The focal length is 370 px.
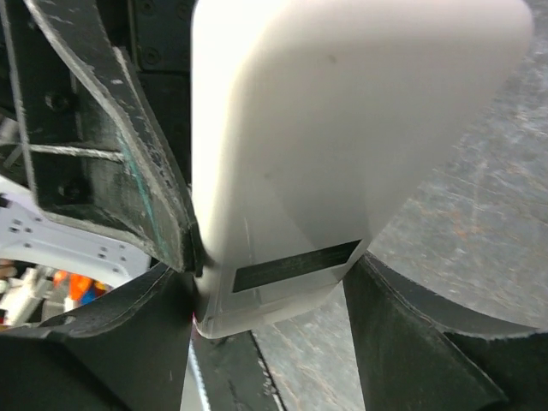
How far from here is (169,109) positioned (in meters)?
0.153

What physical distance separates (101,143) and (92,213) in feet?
0.081

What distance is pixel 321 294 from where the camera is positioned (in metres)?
0.137

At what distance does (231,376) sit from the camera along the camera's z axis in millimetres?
537

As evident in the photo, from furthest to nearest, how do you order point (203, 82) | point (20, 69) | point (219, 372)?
point (219, 372), point (20, 69), point (203, 82)

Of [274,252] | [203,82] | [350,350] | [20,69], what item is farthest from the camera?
[350,350]

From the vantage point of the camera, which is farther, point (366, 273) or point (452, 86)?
point (366, 273)

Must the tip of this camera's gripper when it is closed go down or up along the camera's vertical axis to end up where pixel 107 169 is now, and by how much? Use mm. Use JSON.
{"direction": "up", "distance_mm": 28}

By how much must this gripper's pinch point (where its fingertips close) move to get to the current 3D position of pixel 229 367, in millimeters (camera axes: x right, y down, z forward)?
(-64, 223, 398)

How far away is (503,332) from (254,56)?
59 millimetres

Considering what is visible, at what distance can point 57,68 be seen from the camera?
0.121 m

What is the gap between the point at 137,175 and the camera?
97 millimetres

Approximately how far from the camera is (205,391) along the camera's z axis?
0.562 meters

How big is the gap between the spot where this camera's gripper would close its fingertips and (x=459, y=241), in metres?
0.318

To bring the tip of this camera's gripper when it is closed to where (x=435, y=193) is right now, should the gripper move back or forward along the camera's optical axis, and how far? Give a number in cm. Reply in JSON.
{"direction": "forward", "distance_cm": 28.7}

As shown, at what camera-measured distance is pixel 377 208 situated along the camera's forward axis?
0.092 m

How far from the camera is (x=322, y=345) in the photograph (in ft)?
1.506

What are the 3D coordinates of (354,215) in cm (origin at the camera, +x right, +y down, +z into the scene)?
(2.0, 0.2, 9.1)

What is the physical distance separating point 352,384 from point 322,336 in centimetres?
6.9

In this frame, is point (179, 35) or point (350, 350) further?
point (350, 350)

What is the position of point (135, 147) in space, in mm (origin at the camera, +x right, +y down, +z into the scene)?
(-35, -15, 94)

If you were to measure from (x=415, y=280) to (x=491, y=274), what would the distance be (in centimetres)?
7.7

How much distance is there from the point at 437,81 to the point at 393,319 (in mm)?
50

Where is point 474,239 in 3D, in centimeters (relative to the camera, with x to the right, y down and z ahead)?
(21.0, 3.5, 38.5)

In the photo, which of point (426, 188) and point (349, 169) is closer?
point (349, 169)

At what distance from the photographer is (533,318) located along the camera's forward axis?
0.324 metres

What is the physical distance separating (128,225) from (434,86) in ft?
0.293
